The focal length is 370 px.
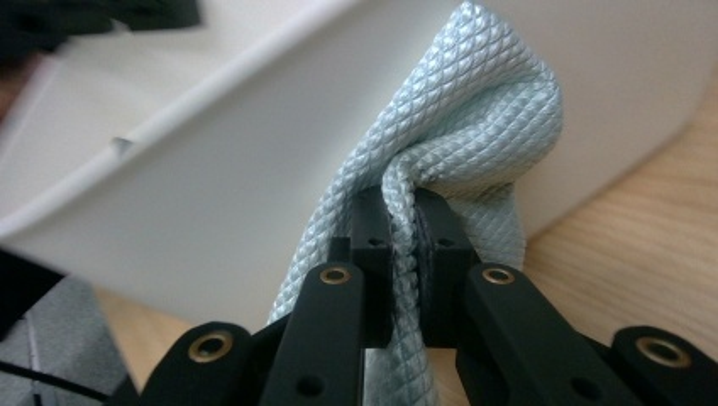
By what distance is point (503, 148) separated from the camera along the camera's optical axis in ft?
0.316

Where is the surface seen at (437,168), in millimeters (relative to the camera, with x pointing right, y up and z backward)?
(21, 9, -97)

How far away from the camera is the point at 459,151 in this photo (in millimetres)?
96

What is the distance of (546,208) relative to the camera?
0.171 m

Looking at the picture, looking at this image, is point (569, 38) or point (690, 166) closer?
point (569, 38)

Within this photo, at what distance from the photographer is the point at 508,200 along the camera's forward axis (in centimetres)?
11.6

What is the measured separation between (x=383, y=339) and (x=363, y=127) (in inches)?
2.09

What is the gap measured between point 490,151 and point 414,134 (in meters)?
0.021

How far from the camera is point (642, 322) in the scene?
14.4 centimetres

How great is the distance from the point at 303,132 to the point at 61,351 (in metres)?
1.649

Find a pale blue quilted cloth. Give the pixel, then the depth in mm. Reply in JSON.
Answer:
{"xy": [473, 144], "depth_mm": 96}

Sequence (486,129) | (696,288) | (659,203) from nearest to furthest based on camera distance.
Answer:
(486,129)
(696,288)
(659,203)

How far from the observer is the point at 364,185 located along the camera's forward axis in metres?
0.098

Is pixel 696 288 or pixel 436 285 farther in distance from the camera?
pixel 696 288

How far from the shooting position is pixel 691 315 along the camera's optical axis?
0.455 feet

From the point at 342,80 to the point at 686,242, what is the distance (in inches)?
6.36

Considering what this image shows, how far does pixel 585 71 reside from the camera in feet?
0.388

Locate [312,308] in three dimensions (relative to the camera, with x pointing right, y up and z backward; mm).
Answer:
(-8, -18, -62)
